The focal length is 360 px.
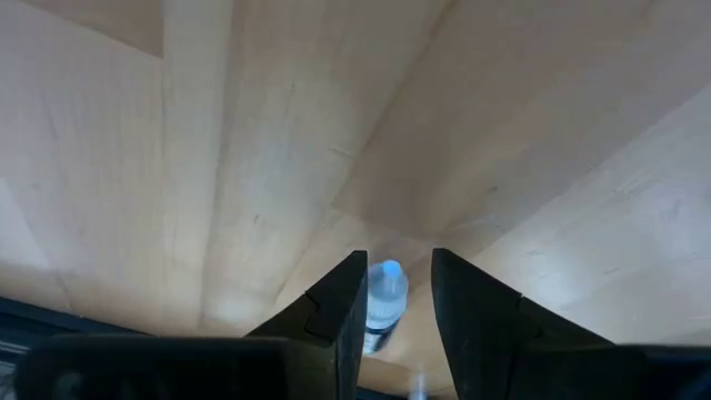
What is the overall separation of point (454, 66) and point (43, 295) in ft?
0.72

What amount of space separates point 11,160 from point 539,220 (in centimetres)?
14.9

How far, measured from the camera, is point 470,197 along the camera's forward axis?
0.09 m

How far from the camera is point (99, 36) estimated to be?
7.0cm

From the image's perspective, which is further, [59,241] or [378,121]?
[59,241]

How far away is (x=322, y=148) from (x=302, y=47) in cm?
2.4

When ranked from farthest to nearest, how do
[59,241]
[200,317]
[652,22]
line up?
[200,317], [59,241], [652,22]

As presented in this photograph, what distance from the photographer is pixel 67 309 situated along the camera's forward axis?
190mm

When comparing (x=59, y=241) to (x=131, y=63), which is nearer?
(x=131, y=63)

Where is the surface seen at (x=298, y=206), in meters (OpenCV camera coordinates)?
(-0.017, 0.001, 0.102)

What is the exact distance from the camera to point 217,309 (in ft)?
0.55

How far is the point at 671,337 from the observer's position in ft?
0.45

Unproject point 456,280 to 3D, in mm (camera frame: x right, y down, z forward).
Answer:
(23, 18, 85)

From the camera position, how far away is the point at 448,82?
6.9 centimetres

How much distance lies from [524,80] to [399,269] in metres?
0.07

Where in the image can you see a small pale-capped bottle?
[387,291]

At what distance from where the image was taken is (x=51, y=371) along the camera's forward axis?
0.04 meters

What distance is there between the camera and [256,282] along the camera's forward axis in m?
0.14
